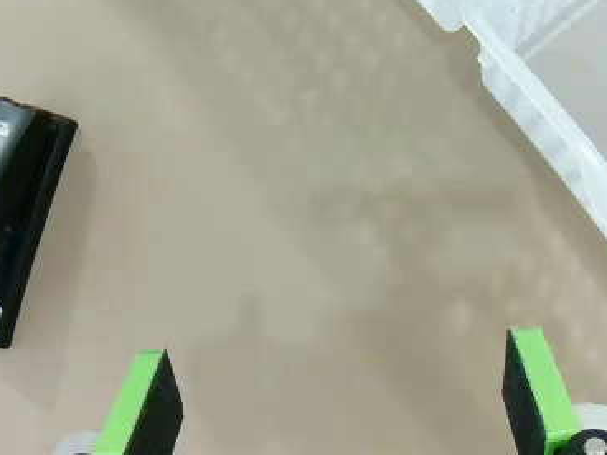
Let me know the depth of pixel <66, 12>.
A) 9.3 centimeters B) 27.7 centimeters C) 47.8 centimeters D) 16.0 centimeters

B

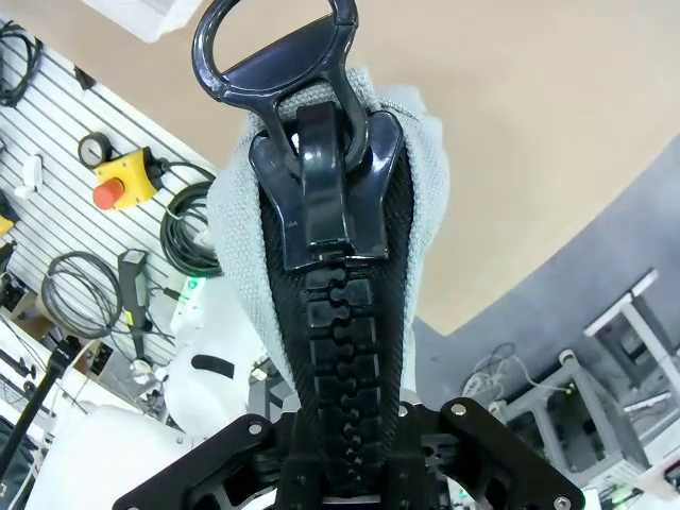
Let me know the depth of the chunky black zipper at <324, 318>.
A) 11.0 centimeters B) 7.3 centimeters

B

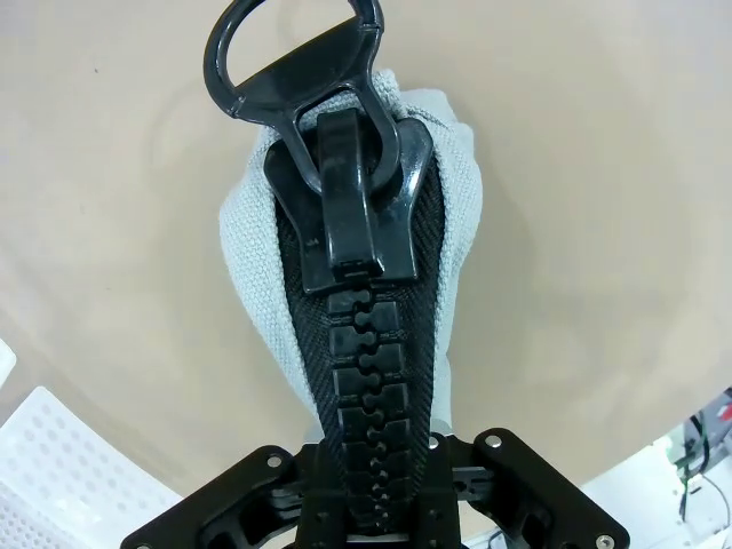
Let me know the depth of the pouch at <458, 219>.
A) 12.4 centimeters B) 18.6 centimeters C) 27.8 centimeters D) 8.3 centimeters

D

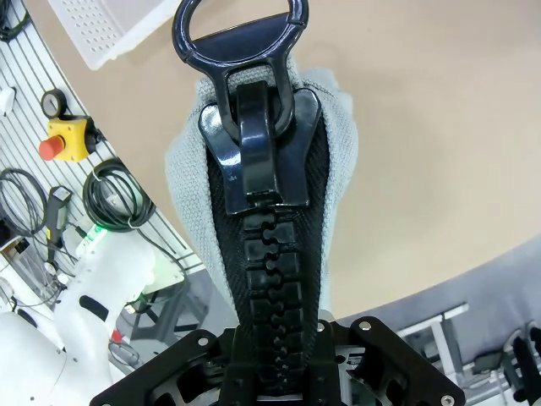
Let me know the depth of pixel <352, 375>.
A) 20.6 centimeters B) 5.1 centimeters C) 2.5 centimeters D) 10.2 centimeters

D

